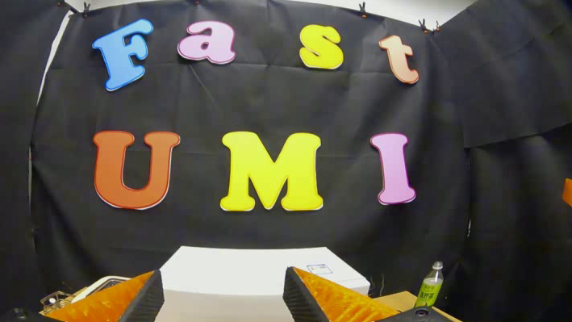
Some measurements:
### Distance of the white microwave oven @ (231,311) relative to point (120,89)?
90.6 cm

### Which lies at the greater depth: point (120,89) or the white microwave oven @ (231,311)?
Point (120,89)

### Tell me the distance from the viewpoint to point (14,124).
51.0 cm

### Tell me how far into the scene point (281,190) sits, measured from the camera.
89.0 cm

